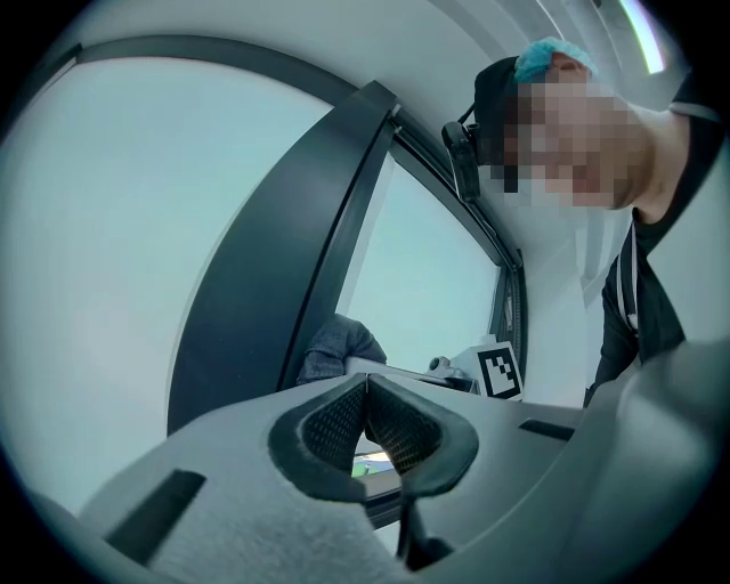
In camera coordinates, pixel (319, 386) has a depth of 9 centimeters.
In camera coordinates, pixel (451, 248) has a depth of 53 centimeters.
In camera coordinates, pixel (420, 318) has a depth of 47 centimeters.
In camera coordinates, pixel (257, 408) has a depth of 6 centimeters.
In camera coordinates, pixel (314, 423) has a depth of 6 centimeters.
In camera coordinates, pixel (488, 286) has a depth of 67 centimeters.
